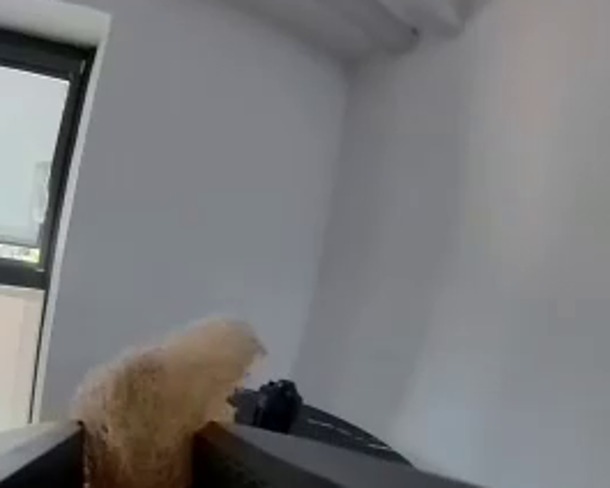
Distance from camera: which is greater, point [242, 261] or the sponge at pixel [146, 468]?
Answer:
point [242, 261]
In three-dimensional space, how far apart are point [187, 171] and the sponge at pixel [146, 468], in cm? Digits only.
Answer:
112
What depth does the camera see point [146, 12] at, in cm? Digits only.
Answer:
95
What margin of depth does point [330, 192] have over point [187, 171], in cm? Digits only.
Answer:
49
